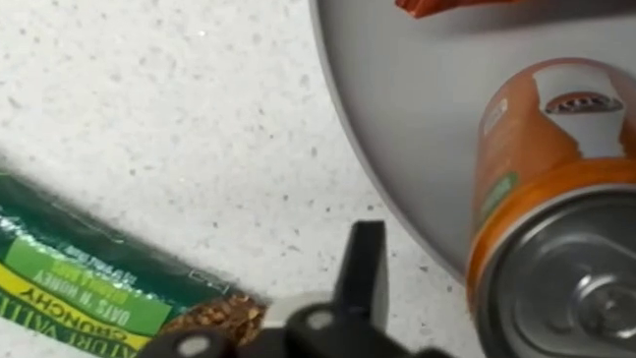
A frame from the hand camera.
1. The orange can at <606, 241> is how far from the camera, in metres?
approx. 0.128 m
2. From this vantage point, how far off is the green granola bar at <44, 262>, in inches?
approx. 9.8 in
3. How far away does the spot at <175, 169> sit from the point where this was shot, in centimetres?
approx. 25.6 cm
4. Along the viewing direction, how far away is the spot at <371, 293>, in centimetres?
approx. 12.9 cm
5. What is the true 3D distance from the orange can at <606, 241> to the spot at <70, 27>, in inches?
approx. 7.3 in
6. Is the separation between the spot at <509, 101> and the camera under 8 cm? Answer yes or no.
no
